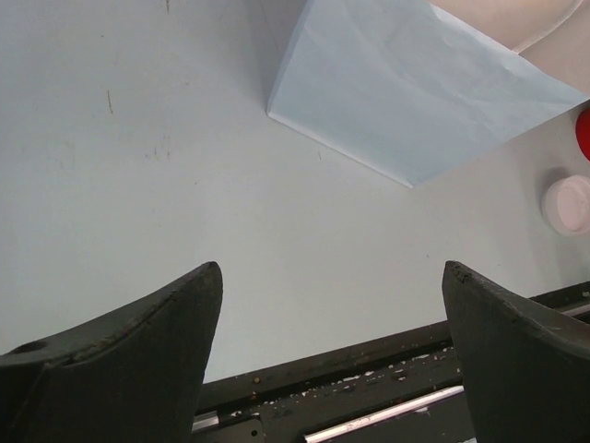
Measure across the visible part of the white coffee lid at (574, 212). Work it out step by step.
True size ~ 8.9 cm
Endpoints: (563, 179), (581, 233)
Size in the image = sqrt((581 - 563)**2 + (233 - 179)**2) = 57 px
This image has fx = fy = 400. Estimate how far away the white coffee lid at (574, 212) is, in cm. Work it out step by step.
Depth = focal length * true size / size in the image = 400 * 8.9 / 57 = 62.5 cm
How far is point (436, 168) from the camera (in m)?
0.460
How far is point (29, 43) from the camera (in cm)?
40.8
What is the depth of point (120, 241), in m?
0.410
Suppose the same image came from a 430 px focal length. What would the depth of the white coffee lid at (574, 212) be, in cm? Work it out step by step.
Depth = focal length * true size / size in the image = 430 * 8.9 / 57 = 67.1 cm
